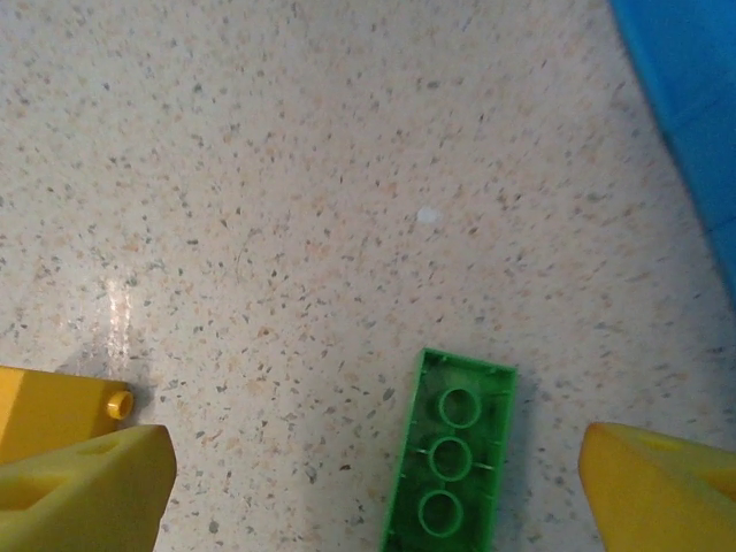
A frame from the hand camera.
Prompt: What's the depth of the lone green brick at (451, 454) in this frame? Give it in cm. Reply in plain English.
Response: The lone green brick at (451, 454) lies at roughly 14.7 cm from the camera.

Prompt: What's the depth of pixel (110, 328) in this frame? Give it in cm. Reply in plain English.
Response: Pixel (110, 328) lies at roughly 16.8 cm from the camera.

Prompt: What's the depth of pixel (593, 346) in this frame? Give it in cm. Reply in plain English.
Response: Pixel (593, 346) lies at roughly 17.0 cm from the camera.

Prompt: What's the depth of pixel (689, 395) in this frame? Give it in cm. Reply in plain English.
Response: Pixel (689, 395) lies at roughly 16.6 cm from the camera.

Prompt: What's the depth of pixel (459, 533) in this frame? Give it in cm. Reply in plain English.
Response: Pixel (459, 533) lies at roughly 14.1 cm from the camera.

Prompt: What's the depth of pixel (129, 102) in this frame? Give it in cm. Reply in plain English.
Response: Pixel (129, 102) lies at roughly 19.5 cm from the camera.

